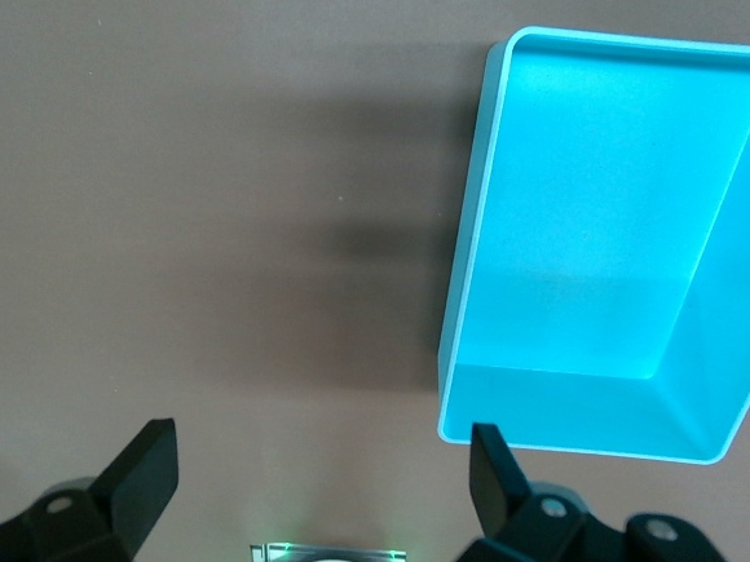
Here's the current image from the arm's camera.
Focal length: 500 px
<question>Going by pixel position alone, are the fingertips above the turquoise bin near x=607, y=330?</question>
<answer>no</answer>
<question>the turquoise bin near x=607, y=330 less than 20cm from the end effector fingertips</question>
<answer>no</answer>
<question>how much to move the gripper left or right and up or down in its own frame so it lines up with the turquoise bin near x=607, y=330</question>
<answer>25.0cm right, 5.0cm down</answer>
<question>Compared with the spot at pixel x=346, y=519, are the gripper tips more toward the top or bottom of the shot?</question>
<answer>top</answer>
